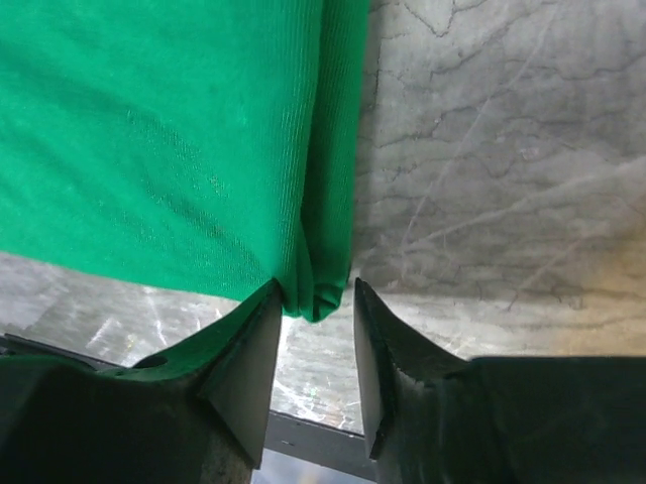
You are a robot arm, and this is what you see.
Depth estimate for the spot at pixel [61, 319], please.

about 321 mm

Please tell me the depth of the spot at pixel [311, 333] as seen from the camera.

about 195 mm

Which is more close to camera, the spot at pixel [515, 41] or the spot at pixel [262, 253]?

the spot at pixel [515, 41]

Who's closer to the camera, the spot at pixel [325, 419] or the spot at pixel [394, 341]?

the spot at pixel [394, 341]

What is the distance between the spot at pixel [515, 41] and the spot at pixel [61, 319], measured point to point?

about 370 mm

